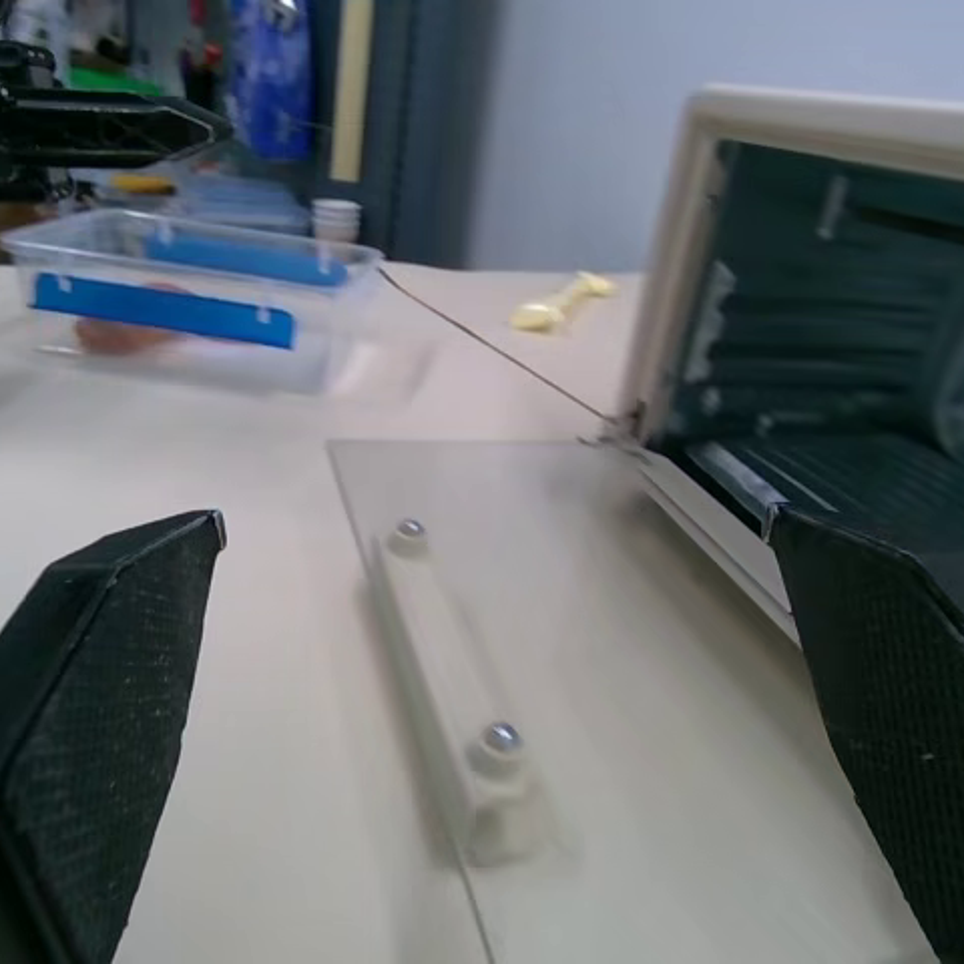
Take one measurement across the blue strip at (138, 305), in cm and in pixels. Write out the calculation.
Actual size ~ 13.5 cm
Endpoints: (37, 288), (293, 331)
Size in pixels = sqrt((293 - 37)**2 + (331 - 288)**2) = 260 px
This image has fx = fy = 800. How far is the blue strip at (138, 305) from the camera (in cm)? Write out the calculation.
Depth = focal length * actual size / size in pixels = 800 * 13.5 / 260 = 41.5 cm
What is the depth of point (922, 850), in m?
0.070
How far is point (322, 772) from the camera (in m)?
0.227
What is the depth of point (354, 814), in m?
0.216
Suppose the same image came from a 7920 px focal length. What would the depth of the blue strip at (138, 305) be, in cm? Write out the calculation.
Depth = focal length * actual size / size in pixels = 7920 * 13.5 / 260 = 411.2 cm
